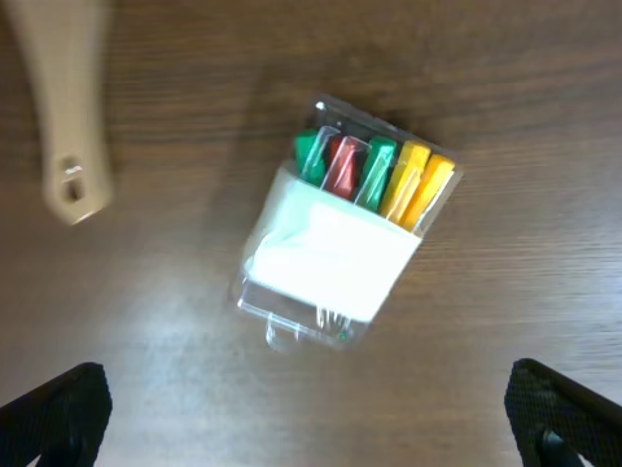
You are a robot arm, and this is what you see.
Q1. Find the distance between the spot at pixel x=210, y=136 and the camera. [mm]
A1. Around 201 mm.

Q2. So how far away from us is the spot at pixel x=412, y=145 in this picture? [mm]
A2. Around 176 mm.

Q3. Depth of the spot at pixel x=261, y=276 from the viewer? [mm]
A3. Around 193 mm.

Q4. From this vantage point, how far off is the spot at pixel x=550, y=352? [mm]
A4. Around 228 mm.

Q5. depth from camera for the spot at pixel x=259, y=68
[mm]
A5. Around 186 mm.

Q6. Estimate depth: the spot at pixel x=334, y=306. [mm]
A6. Around 198 mm.

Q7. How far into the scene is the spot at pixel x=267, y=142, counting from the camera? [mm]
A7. Around 199 mm.

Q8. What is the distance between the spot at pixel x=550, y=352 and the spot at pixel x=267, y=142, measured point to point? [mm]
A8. Around 188 mm.

